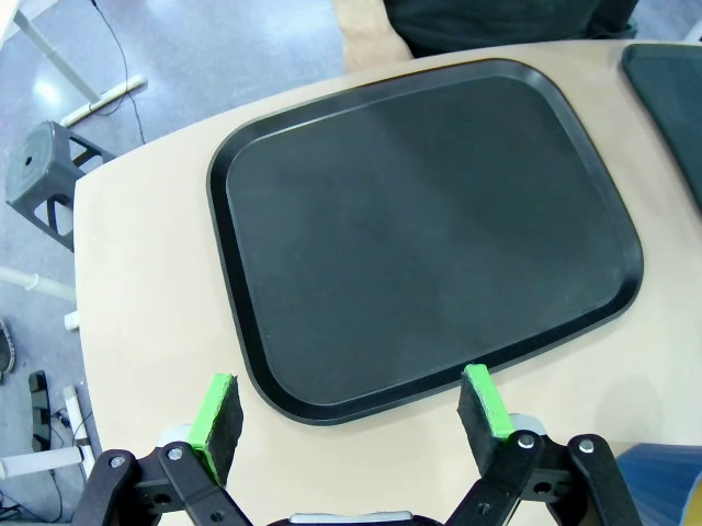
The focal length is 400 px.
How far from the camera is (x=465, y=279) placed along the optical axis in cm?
29.9

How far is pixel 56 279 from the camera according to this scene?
1.270m

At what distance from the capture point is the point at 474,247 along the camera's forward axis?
0.304 metres

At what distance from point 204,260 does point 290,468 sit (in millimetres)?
185

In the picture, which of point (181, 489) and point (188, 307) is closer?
point (181, 489)

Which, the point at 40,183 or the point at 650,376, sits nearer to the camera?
the point at 650,376

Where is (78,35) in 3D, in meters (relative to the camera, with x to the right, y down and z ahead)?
(-1.623, -1.401, 1.667)

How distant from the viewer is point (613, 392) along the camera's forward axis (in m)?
0.270

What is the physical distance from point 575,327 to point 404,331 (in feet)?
0.450

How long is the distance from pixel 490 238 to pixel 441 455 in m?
0.174

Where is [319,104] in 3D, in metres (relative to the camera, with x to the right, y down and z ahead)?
(-0.028, -0.150, 0.340)

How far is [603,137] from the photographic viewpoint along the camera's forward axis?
0.325 meters

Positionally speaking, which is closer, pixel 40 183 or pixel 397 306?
pixel 397 306

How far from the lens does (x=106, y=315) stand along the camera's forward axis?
0.319 meters

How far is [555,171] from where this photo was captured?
1.034 ft

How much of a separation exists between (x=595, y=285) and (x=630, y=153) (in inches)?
6.10

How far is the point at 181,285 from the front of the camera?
320 mm
